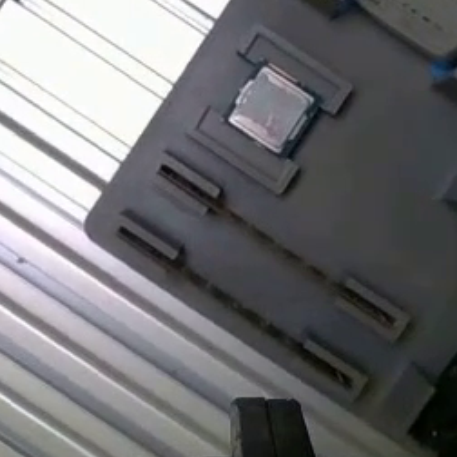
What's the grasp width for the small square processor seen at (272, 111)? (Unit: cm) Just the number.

3.5

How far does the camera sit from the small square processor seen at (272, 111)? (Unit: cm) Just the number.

34.9

